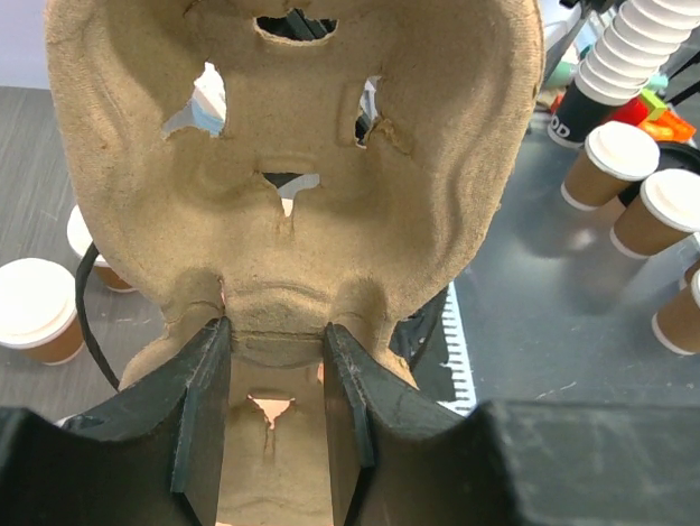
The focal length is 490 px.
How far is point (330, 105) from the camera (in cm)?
13.4
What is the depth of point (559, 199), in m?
0.705
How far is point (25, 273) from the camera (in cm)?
46.2
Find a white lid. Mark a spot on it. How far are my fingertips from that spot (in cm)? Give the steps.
Where the fingertips would meet: pixel (273, 330), depth ≈ 14.9 cm
White lid: pixel (26, 294), depth ≈ 45.1 cm
Forward = object depth − fingertip depth = 45.1 − 14.9 = 30.2 cm
Right of the fingertips ≈ -23.7 cm
Down from the fingertips ≈ 0.3 cm
Distance = √(forward² + right² + down²) = √(30.2² + (-23.7)² + 0.3²) = 38.4 cm
